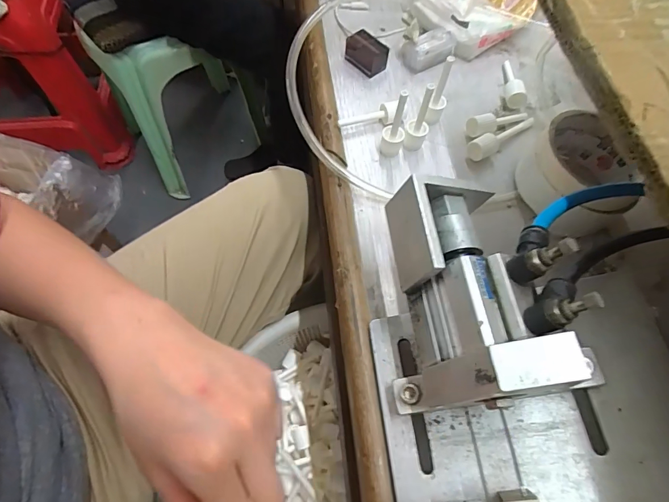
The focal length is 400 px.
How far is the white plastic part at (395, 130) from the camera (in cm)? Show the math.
Edge pixels: (403, 90), (388, 157)
Real size: about 5.7 cm
Size in pixels = sqrt((403 - 388)^2 + (157 - 90)^2) = 69 px
Depth = focal length * real size / size in pixels = 400 * 5.7 / 69 = 33.0 cm
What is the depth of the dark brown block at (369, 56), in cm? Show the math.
Edge pixels: (347, 37), (385, 68)
Real size: about 4.9 cm
Size in pixels = sqrt((385 - 347)^2 + (68 - 37)^2) = 49 px
Depth = focal length * real size / size in pixels = 400 * 4.9 / 49 = 40.0 cm
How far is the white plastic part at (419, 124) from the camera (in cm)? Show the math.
Edge pixels: (434, 85), (403, 147)
Real size: about 5.8 cm
Size in pixels = sqrt((434 - 403)^2 + (147 - 85)^2) = 69 px
Depth = focal length * real size / size in pixels = 400 * 5.8 / 69 = 33.6 cm
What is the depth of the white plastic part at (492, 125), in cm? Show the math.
Edge pixels: (465, 131), (527, 113)
Real size: about 5.9 cm
Size in pixels = sqrt((527 - 465)^2 + (131 - 113)^2) = 65 px
Depth = focal length * real size / size in pixels = 400 * 5.9 / 65 = 36.3 cm
